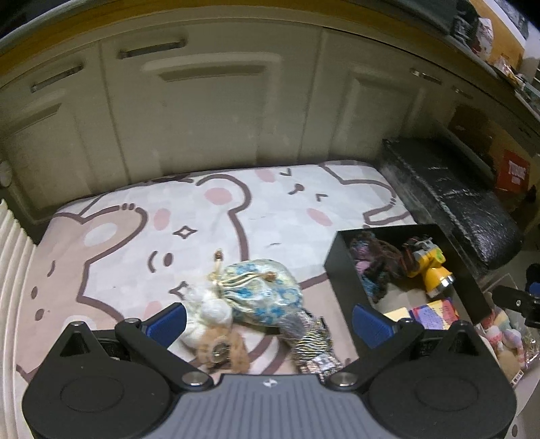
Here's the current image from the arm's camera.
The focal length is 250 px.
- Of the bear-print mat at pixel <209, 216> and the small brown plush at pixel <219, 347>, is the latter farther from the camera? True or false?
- False.
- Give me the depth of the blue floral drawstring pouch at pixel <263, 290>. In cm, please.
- It's about 27.4 centimetres away.
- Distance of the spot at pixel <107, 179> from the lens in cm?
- The camera is 40.5 centimetres from the spot at pixel <107, 179>.
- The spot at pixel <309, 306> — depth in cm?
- About 30.7 centimetres from the camera.
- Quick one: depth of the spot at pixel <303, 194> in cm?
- 44.9 centimetres, roughly.
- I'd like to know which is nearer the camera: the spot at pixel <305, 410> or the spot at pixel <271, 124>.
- I'd say the spot at pixel <305, 410>.
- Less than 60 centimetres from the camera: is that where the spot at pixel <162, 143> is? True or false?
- True.
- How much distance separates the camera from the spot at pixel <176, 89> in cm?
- Around 32.4 centimetres.
